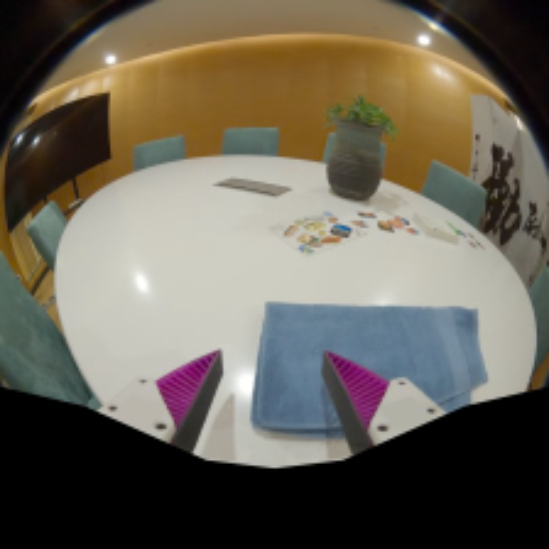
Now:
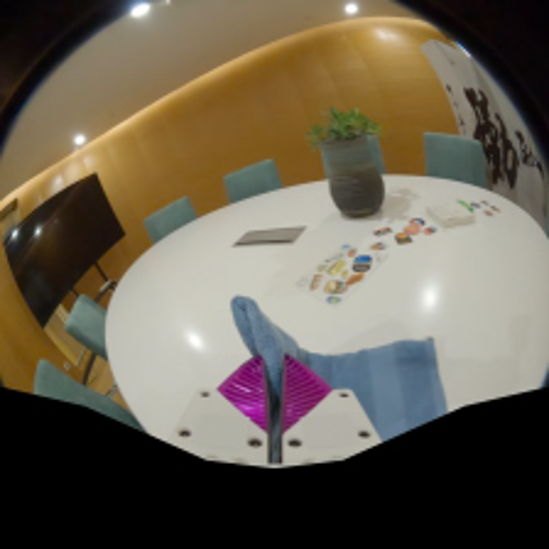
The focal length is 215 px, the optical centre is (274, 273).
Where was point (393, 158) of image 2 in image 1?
[391, 173]
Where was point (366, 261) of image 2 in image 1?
[345, 230]
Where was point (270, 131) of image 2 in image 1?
[286, 106]
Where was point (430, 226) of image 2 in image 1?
[413, 228]
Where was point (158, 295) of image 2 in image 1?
[124, 211]
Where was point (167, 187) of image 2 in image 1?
[167, 125]
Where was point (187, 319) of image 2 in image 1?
[146, 235]
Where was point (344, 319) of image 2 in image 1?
[313, 269]
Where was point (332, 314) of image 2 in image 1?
[301, 262]
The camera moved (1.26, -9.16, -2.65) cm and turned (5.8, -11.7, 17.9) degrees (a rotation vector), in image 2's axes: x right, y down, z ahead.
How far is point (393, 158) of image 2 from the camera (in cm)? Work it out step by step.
Match in image 1: (391, 173)
Lens distortion: too large to triangulate
Depth ≈ 201.7 cm
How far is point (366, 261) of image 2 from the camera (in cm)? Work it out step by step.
Match in image 1: (345, 230)
Lens distortion: too large to triangulate
Depth ≈ 50.3 cm
